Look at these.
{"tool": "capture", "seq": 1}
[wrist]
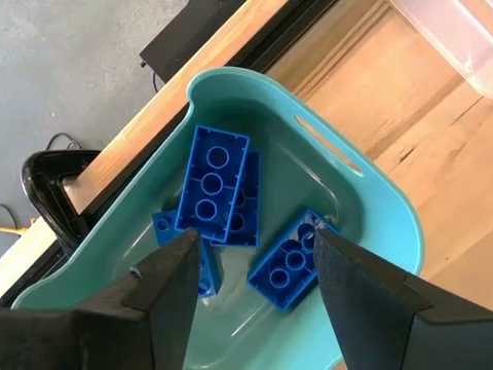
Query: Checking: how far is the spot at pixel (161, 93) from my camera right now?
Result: approx. 9.4 inches
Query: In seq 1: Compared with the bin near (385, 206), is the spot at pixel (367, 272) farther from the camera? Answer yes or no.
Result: no
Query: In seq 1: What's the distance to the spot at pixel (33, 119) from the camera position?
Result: approx. 45.2 inches
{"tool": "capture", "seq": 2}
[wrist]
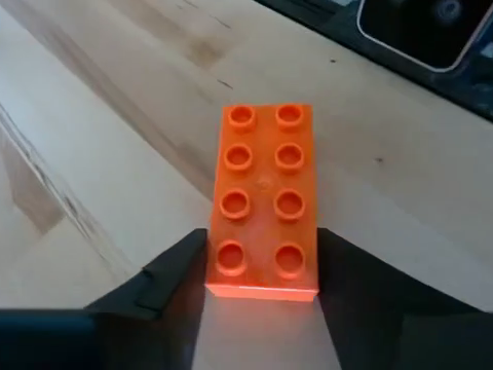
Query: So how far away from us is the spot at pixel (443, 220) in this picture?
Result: approx. 4.5 inches
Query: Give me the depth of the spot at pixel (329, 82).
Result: approx. 5.8 inches
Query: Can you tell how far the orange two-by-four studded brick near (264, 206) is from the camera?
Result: approx. 4.1 inches
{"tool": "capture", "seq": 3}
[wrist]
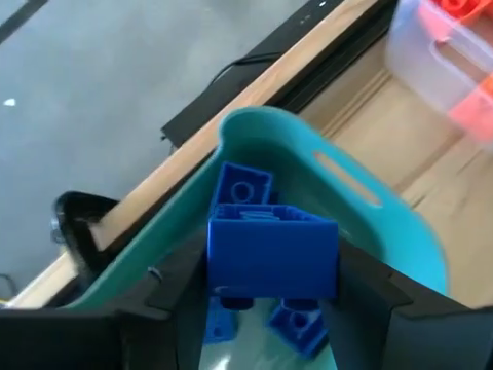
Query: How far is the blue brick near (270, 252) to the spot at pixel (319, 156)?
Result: approx. 5.0 inches
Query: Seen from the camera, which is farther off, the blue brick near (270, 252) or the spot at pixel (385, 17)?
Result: the spot at pixel (385, 17)
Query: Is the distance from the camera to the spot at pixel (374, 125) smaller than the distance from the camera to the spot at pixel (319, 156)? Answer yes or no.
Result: no
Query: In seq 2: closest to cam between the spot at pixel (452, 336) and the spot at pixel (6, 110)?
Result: the spot at pixel (452, 336)
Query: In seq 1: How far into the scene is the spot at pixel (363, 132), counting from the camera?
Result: approx. 9.1 inches
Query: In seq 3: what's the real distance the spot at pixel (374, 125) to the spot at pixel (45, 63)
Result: approx. 55.9 inches
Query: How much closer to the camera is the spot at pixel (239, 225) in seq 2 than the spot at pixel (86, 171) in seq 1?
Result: 5.9 inches
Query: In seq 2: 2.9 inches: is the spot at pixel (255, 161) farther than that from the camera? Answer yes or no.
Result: yes
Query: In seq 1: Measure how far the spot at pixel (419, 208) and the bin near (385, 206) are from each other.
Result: approx. 2.9 inches
